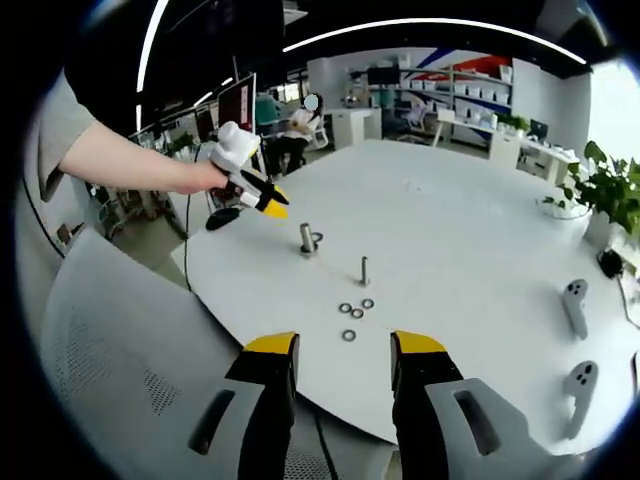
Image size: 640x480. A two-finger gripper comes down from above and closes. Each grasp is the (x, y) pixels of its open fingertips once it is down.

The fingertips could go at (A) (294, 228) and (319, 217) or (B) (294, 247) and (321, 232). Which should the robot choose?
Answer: B

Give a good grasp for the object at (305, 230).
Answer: [[296, 238], [319, 240]]

